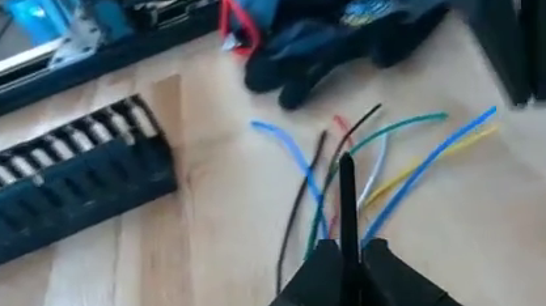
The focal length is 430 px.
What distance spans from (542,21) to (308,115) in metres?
0.178

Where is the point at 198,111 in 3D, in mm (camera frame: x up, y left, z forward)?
(32, 58, 345)

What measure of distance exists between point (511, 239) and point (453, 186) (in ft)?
0.134

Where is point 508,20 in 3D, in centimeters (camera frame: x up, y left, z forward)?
(4.1, -7.3, 12.9)

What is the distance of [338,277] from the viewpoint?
78 millimetres

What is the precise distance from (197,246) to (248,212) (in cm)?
3.4

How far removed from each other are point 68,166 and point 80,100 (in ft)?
0.672

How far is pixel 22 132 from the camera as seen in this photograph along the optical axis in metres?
0.422

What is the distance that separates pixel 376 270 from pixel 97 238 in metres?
0.227

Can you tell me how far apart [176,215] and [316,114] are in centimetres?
11.3

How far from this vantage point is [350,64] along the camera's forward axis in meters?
0.324

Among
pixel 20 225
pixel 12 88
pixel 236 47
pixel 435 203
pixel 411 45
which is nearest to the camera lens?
pixel 435 203

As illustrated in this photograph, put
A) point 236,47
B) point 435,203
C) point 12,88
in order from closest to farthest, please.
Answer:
point 435,203 < point 236,47 < point 12,88

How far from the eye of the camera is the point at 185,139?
0.321m

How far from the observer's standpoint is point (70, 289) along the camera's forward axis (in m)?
0.243

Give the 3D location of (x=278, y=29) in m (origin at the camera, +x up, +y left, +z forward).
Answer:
(0.098, -0.005, 0.348)

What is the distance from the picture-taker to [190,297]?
21.0cm

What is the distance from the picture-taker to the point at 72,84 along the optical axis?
18.14 inches

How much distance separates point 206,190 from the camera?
26.8cm

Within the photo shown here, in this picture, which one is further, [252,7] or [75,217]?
[252,7]

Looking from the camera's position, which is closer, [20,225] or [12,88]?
[20,225]

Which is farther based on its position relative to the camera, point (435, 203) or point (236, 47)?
point (236, 47)

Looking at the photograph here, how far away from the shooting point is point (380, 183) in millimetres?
224
